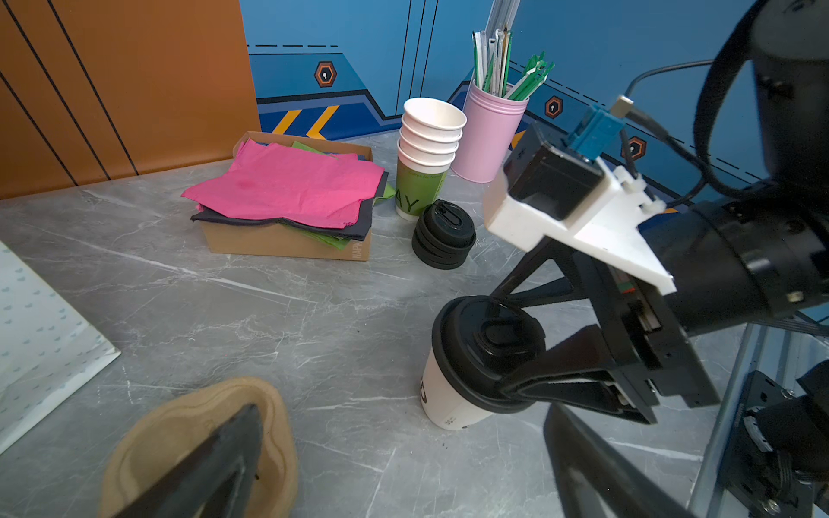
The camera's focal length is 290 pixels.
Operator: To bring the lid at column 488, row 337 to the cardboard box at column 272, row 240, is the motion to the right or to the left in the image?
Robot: Left
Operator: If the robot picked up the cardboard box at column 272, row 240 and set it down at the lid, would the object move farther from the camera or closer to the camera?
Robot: Closer
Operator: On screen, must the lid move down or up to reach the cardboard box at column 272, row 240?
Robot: Up
